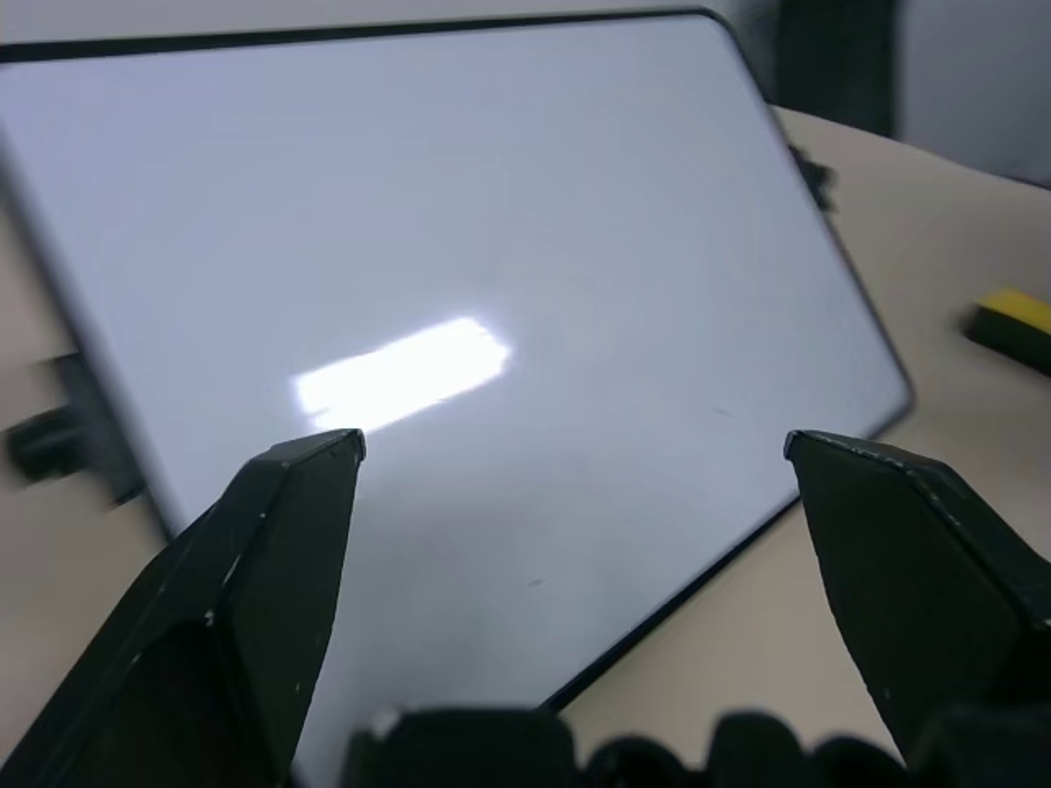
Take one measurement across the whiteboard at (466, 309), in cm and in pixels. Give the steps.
Physical size ≈ 19.8 cm
Endpoints: (332, 42), (628, 632)
Size in the image = √((628 − 332)² + (632 − 42)²) = 660 px
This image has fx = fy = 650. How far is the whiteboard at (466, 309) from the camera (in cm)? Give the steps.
Distance = focal length × physical size ÷ size in the image = 650 × 19.8 ÷ 660 = 19.5 cm
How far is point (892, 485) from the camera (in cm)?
7.7
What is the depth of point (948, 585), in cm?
6.7
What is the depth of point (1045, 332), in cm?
32.4
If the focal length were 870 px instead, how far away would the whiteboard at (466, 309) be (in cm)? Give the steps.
Distance = focal length × physical size ÷ size in the image = 870 × 19.8 ÷ 660 = 26.1 cm
